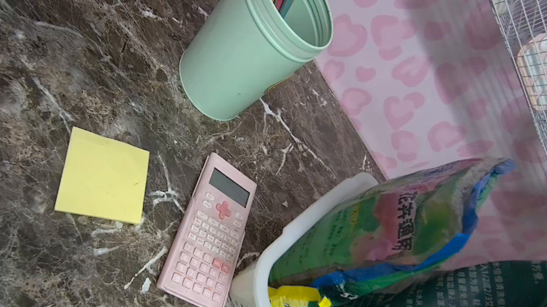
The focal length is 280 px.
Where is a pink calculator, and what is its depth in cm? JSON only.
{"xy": [207, 236], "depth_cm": 31.9}
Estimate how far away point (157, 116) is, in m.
0.33
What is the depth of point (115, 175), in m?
0.28
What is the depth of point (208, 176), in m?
0.34
